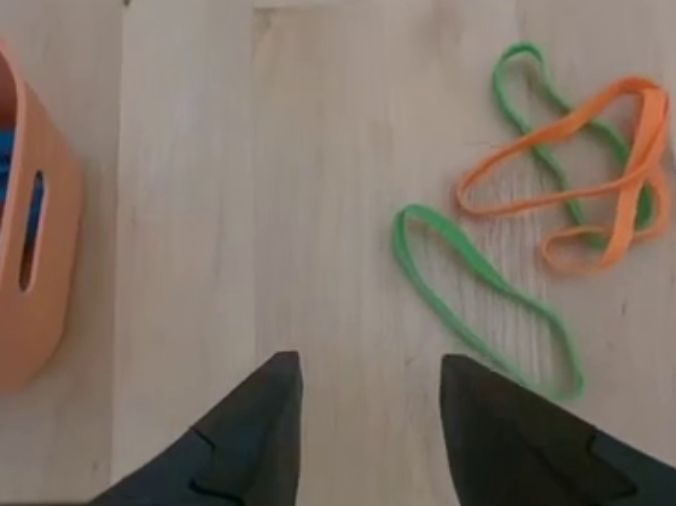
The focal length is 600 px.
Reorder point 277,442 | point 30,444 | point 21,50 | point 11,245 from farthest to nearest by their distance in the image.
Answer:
point 21,50 > point 30,444 > point 11,245 > point 277,442

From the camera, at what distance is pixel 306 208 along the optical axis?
20.0cm

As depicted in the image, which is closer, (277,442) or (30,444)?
(277,442)

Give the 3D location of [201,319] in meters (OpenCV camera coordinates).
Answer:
(-0.044, 0.022, 0.191)

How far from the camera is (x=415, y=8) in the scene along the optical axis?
0.709ft

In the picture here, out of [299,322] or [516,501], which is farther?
[299,322]

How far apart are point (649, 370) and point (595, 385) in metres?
0.018

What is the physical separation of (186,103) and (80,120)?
38 mm

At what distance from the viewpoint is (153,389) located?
0.186m

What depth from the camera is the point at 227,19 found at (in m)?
0.214

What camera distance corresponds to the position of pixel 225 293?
0.633ft

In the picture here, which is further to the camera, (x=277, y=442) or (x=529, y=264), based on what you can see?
(x=529, y=264)

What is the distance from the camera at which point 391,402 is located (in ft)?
0.611

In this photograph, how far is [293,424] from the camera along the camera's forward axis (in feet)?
0.294

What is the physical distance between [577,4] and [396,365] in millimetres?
143

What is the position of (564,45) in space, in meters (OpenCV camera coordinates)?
(0.079, -0.072, 0.213)

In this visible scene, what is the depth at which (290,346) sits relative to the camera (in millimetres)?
190

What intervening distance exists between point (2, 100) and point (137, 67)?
0.160 feet

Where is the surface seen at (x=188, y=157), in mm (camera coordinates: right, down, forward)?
(-51, -32, 203)

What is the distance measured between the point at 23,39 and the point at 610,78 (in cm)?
20.8

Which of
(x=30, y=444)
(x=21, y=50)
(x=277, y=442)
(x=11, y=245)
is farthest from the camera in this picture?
(x=21, y=50)

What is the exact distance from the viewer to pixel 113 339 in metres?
0.189

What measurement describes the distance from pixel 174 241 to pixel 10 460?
86 millimetres
